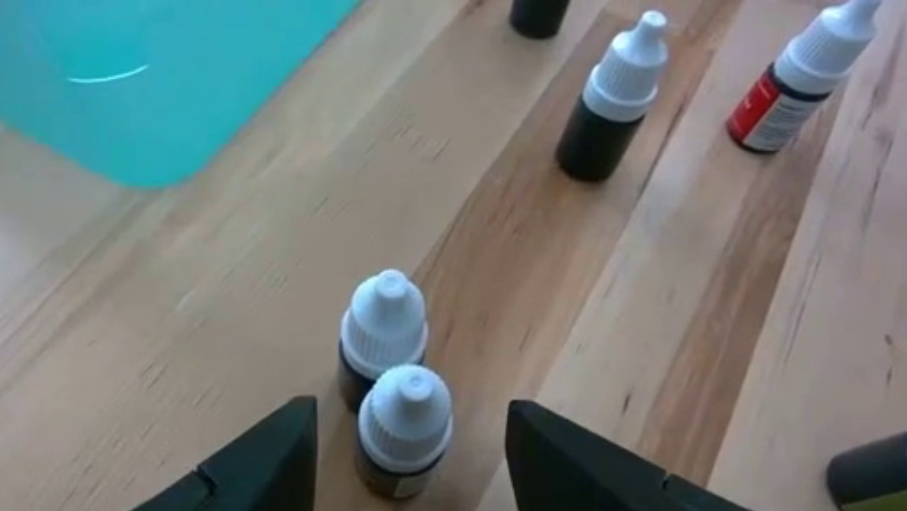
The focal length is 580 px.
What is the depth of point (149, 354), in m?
0.151
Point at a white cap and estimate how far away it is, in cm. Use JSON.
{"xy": [407, 406], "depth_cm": 9.9}
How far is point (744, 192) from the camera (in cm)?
18.1
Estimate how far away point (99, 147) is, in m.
0.158
